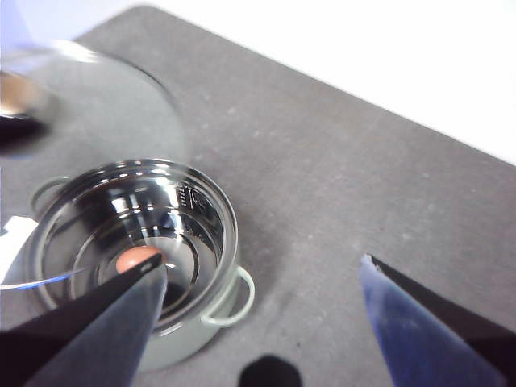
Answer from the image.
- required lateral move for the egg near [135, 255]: left
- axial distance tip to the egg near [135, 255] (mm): 330
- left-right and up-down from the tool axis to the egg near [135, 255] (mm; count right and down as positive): (-181, 196)
